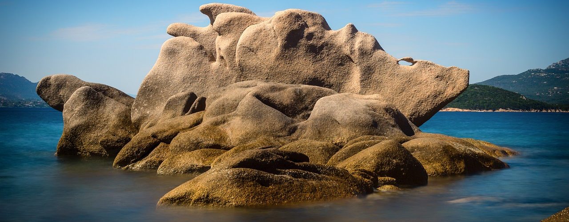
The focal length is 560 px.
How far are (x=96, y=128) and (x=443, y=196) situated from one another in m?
12.2

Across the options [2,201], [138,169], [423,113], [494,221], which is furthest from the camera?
[423,113]

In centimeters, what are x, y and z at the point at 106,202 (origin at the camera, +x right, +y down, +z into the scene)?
(-346, 178, 1081)

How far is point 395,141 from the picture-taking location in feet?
39.9

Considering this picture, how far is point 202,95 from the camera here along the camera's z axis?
18828 millimetres

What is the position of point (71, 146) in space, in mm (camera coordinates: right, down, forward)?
(-7193, 1210, 18812)

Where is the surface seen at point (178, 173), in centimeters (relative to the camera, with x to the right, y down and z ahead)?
(-259, 152, 1357)

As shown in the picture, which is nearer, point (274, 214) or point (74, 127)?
point (274, 214)

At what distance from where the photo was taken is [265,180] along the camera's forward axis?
9.76m

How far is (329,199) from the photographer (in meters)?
9.89

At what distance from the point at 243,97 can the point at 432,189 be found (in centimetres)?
684

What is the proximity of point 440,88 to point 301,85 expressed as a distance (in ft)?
14.9

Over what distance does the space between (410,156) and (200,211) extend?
498 centimetres

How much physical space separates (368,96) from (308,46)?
9.28 feet

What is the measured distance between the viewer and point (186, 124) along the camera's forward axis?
16.2 meters

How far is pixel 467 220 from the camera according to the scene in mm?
9133

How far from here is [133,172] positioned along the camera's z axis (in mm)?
14344

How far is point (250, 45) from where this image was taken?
19000mm

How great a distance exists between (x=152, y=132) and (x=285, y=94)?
13.5ft

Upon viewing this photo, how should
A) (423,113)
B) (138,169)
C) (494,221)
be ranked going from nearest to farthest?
(494,221) → (138,169) → (423,113)

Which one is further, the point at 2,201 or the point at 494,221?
the point at 2,201

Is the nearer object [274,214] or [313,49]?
[274,214]

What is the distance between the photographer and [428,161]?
13.4 meters
